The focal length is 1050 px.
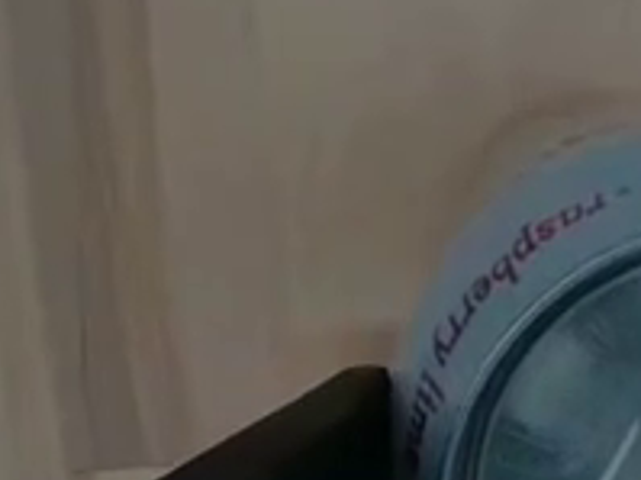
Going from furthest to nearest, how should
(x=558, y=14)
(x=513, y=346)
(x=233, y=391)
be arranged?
1. (x=233, y=391)
2. (x=558, y=14)
3. (x=513, y=346)

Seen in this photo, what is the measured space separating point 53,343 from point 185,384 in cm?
2.4

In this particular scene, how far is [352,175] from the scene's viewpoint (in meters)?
0.191

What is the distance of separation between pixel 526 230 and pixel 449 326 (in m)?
0.014

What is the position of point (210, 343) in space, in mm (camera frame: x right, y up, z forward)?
(-19, -19, 202)

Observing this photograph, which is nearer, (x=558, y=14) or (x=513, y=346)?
(x=513, y=346)

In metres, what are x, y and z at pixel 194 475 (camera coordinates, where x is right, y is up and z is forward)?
(-0.009, -0.018, 0.085)

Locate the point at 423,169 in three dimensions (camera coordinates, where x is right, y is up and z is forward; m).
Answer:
(0.019, 0.013, 0.189)

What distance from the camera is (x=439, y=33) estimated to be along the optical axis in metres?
0.184

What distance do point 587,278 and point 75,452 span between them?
0.131 metres

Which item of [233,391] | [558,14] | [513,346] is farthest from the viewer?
[233,391]

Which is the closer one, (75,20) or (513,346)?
(513,346)

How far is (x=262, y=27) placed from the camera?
18.8 cm

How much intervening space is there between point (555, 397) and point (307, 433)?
0.030m

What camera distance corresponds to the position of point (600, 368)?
106 millimetres

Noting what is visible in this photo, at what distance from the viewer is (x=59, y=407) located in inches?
8.19

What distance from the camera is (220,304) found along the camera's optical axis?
200mm

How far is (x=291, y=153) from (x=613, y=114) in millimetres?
58

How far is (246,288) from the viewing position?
0.198 m

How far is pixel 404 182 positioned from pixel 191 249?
4.0 centimetres

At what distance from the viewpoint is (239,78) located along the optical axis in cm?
19.0

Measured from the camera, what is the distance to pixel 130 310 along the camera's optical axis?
202 mm
